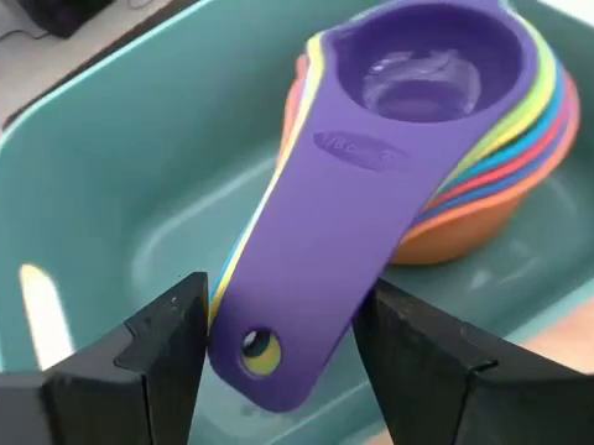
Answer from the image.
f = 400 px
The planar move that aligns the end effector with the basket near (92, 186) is 8.2 centimetres left and 0.9 centimetres up.
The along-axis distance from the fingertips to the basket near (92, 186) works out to 8.8 centimetres.
